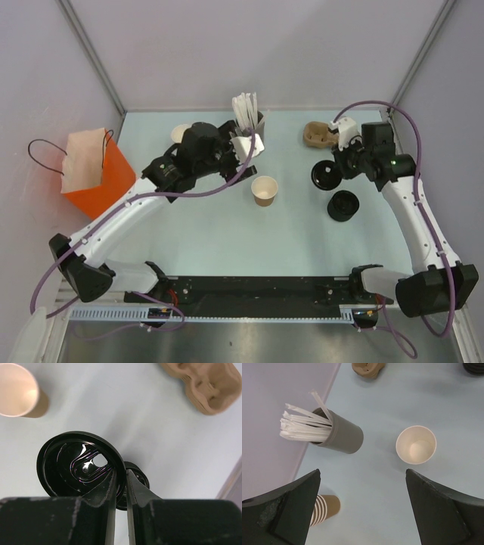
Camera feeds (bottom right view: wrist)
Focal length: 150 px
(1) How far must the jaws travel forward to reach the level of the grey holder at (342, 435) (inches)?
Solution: 8.7 in ahead.
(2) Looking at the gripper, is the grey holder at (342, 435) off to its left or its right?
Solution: Hmm, left.
